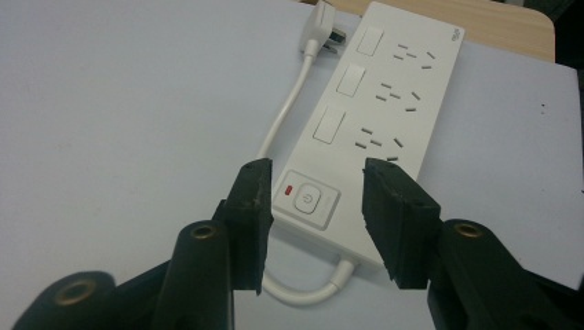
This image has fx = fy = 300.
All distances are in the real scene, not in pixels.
spatial distance the spot at pixel (61, 40) to the spot at pixel (226, 123): 19.6 cm
3D dist the spot at pixel (521, 171) to the spot at pixel (245, 118): 21.9 cm
the spot at pixel (61, 40) distance from lens: 29.0 cm
the spot at pixel (500, 178) depth value: 22.5 cm
the spot at pixel (495, 179) camera range: 22.5 cm
the spot at pixel (521, 171) depth estimate: 22.7 cm
the spot at pixel (540, 242) depth value: 20.6 cm
